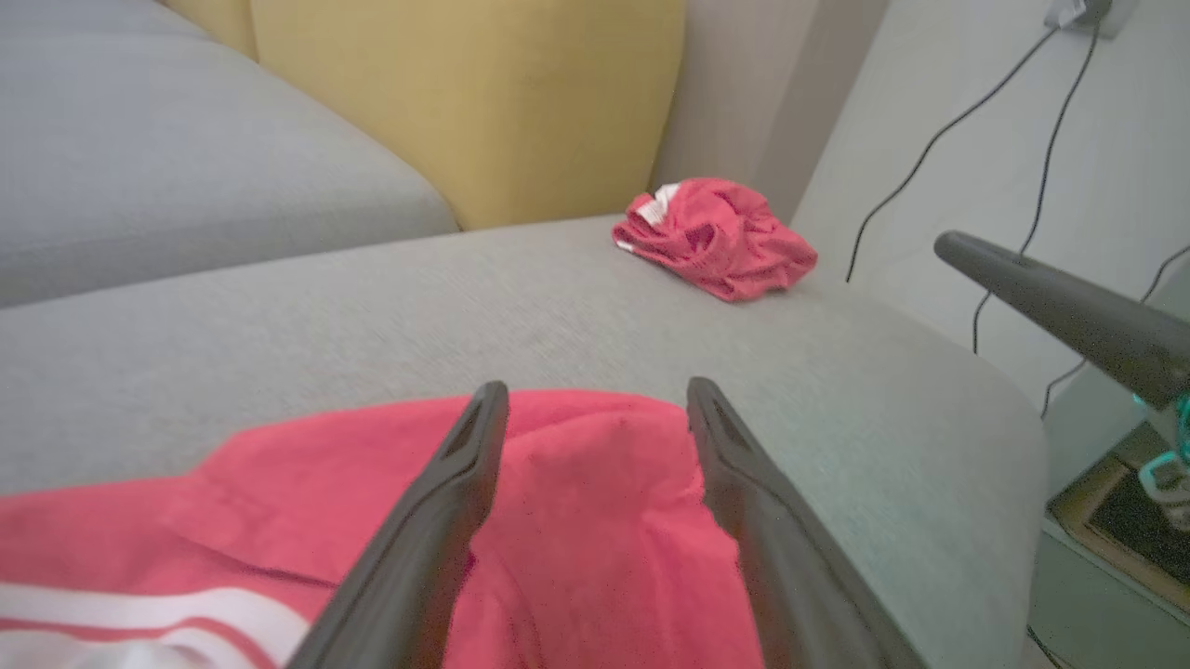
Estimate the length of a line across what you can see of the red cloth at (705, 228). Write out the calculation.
True span ≈ 17.5 cm
Edge pixels: (641, 195), (800, 277)
Span in the image = √((800 - 641)² + (277 - 195)²) = 179 px
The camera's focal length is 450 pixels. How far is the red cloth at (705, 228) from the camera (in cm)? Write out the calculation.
Distance = focal length × true span / span in the image = 450 × 17.5 / 179 = 44.0 cm
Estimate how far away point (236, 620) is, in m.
0.108
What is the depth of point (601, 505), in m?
0.137
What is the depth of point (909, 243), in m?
0.749
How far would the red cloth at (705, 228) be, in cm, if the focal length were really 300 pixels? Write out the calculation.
Distance = focal length × true span / span in the image = 300 × 17.5 / 179 = 29.3 cm
